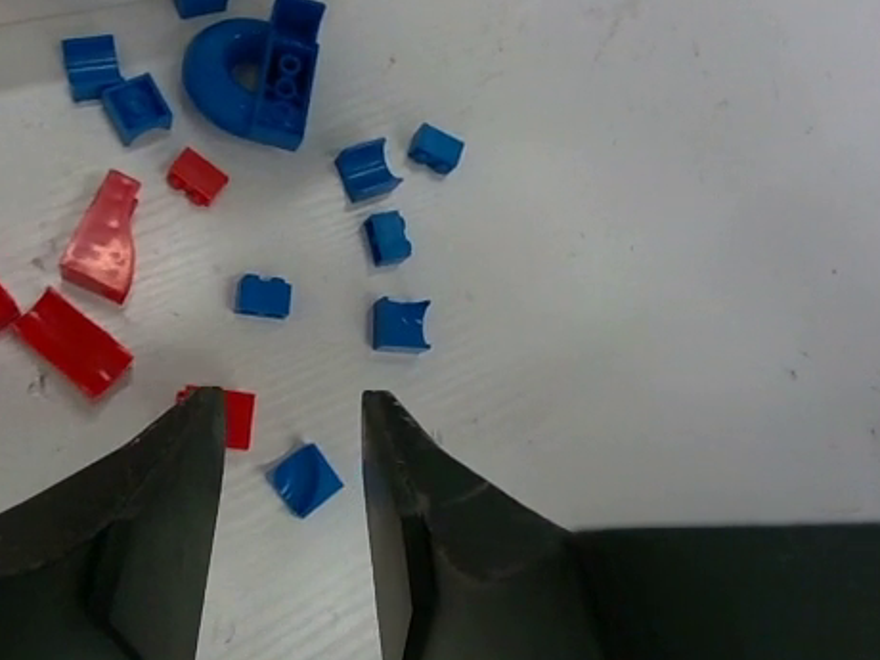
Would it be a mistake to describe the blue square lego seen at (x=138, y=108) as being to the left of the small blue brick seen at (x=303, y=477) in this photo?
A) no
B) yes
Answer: A
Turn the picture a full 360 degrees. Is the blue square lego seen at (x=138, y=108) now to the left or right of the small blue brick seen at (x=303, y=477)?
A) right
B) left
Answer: B
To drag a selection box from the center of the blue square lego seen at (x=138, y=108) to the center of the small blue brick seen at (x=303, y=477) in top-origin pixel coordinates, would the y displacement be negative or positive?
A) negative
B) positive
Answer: B
